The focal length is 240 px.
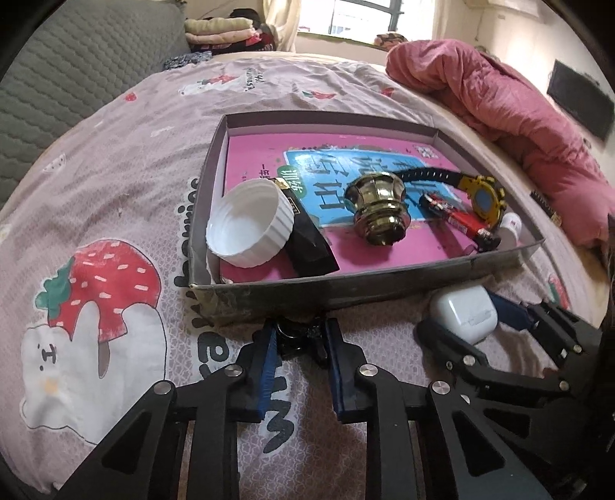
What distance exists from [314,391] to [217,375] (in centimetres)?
5.1

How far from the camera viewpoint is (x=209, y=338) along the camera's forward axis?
10.9 centimetres

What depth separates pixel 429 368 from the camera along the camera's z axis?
0.375 ft

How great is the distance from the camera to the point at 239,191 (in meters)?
0.130

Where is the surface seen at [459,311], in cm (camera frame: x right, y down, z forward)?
(9.9, 3.0, 12.5)

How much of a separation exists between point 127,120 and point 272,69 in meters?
0.441

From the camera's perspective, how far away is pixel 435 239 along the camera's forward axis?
165 millimetres

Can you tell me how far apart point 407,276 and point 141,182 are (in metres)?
0.227

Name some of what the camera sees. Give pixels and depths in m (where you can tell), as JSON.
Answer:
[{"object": "bunched pink quilt", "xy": [519, 115]}, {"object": "small dark label", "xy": [546, 200]}, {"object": "white cap", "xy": [246, 231], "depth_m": 0.117}, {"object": "grey tray", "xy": [384, 285], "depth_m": 0.117}, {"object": "small black clip", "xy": [298, 339], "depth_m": 0.111}, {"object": "brass knob", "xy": [381, 215], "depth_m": 0.131}]

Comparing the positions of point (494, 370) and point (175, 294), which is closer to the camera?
point (494, 370)

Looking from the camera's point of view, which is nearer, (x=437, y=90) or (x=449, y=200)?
(x=449, y=200)

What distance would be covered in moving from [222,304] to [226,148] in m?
0.186

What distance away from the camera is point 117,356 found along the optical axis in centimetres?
9.0

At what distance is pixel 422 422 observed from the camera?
0.060m

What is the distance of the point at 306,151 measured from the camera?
8.90 inches

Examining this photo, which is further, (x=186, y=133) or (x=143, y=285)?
(x=186, y=133)

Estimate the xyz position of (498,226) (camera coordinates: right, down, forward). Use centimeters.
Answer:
(17.0, -3.3, 15.3)

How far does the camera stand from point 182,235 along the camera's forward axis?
0.492 feet
